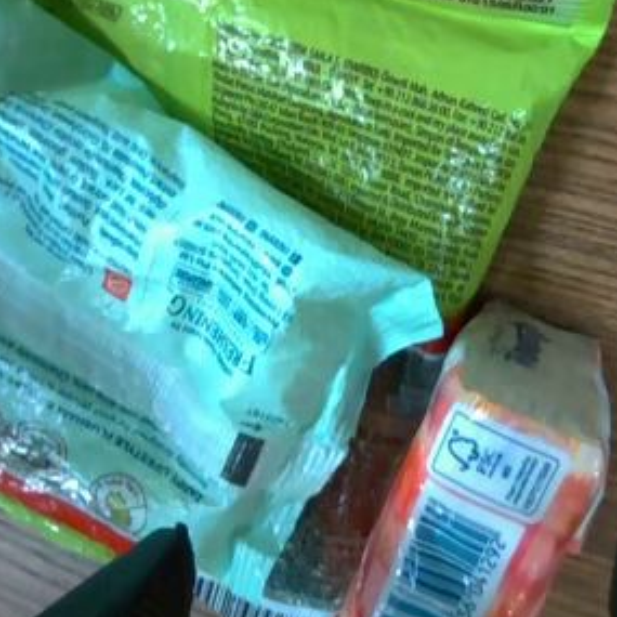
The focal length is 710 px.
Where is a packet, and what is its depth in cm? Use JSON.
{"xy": [490, 505], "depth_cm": 10.3}
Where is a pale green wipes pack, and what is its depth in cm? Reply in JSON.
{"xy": [159, 310], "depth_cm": 11.9}
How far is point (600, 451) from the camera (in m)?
0.099
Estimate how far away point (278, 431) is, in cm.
12.1
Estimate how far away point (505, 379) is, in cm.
10.8
